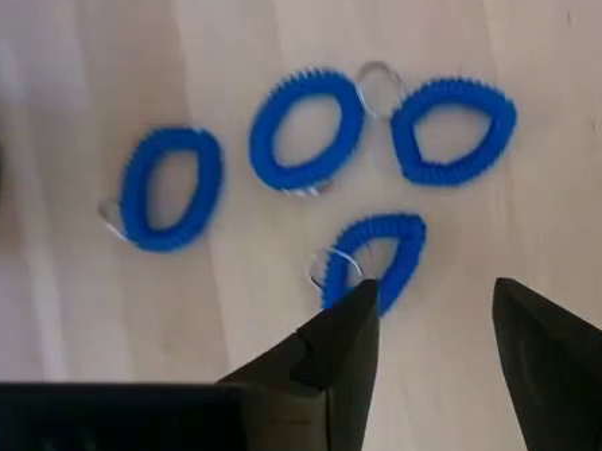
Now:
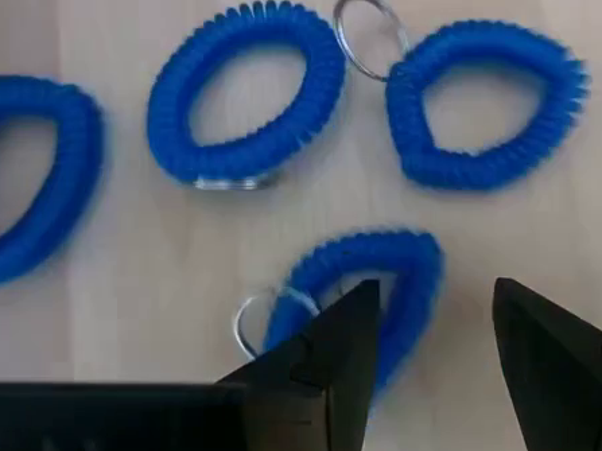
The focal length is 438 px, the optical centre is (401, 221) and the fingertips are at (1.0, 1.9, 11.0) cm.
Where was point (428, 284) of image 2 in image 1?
[417, 246]
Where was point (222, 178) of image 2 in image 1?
[298, 189]
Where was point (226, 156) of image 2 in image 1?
[299, 174]
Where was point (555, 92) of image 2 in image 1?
[496, 124]
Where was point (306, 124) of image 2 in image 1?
[343, 151]
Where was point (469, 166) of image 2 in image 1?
[442, 172]
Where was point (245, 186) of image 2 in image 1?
[311, 193]
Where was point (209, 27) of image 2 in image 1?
[280, 91]
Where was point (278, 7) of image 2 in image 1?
[321, 74]
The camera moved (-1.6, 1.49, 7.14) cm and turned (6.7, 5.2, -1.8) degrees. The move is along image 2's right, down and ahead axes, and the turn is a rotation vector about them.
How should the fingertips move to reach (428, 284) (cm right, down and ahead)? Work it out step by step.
In image 1: (417, 246)
Lens distortion: small
Without the rotation = (417, 246) rotated by (-6.7, -5.2, 1.8) degrees = (376, 298)
Shift in x = 376 − 428 = -52 px
Pixels from centre = 376 − 401 = -25 px
Depth = (focal length × move right − pixels from centre × move ahead) / shift = (438 × (-1.6) − (-25) × 7.14) / (-52) = (-700.8 − (-178.5)) / (-52) = -522.3 / (-52) = 10.0 cm
Right of the camera = (x − centre x) × depth / focal length = (428 − 401) × 10.0 / 438 = 0.6 cm
Down from the camera = (y − centre y) × depth / focal length = (284 − 221) × 10.0 / 438 = 1.4 cm
Offset = (right, down, depth) − fingertips = (0.6, 1.4, 10.0) − (1.0, 1.9, 11.0) = (-0.4, -0.5, -1.0) cm
Is that point where the fingertips would close? yes
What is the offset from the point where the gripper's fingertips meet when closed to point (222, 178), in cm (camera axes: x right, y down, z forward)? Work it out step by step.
In image 1: (298, 189)
Lens distortion: small
Without the rotation = (298, 189) rotated by (-6.7, -5.2, 1.8) degrees = (256, 236)
Shift in y = 236 − 178 = 58 px
Pixels from centre = 236 − 221 = 15 px
Depth = (focal length × move down − pixels from centre × move ahead) / shift = (438 × 1.49 − 15 × 7.14) / 58 = (652.62 − 107.1) / 58 = 545.52 / 58 = 9.4 cm
Right of the camera = (x − centre x) × depth / focal length = (222 − 401) × 9.4 / 438 = -3.8 cm
Down from the camera = (y − centre y) × depth / focal length = (178 − 221) × 9.4 / 438 = -0.9 cm
Offset = (right, down, depth) − fingertips = (-3.8, -0.9, 9.4) − (1.0, 1.9, 11.0) = (-4.8, -2.8, -1.6) cm
Is that point where the fingertips would close? no
